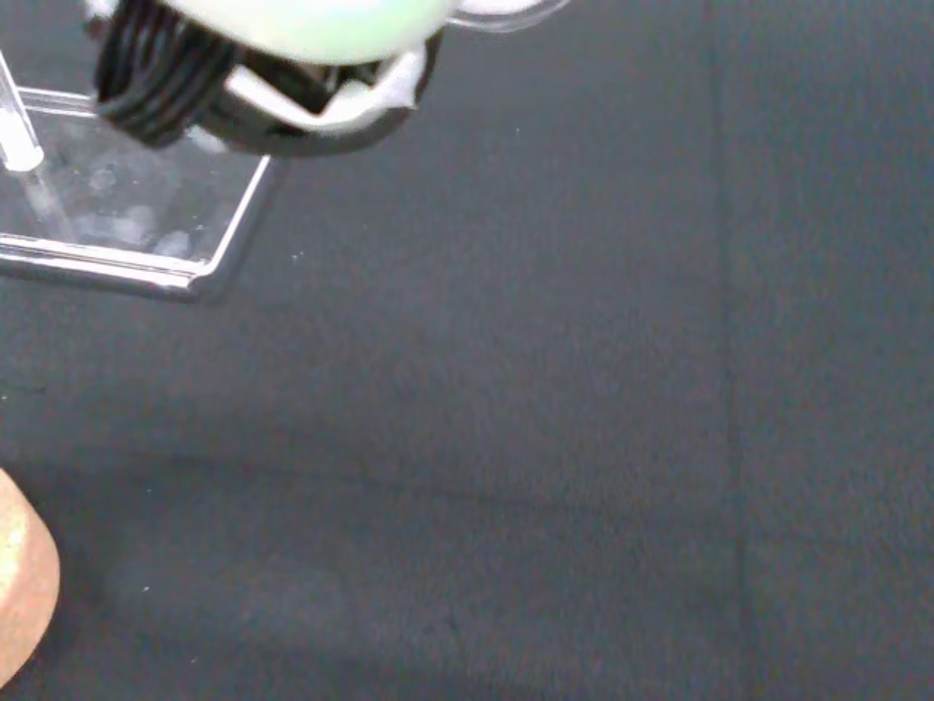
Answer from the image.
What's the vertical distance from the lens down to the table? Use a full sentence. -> The camera is 26.7 cm above the table.
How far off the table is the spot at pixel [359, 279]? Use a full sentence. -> Relative to the table, the height of the spot at pixel [359, 279] is 0.0 cm.
